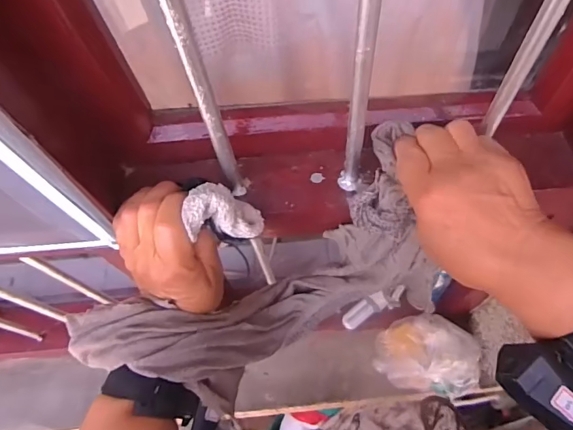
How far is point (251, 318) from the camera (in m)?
0.303
